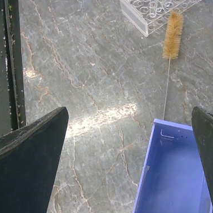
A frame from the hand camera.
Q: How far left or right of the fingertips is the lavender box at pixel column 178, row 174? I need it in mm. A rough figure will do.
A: 62 mm right
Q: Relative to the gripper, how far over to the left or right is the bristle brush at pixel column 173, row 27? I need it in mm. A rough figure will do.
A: 71 mm right
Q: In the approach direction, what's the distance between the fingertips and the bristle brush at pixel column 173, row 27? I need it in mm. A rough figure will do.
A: 223 mm
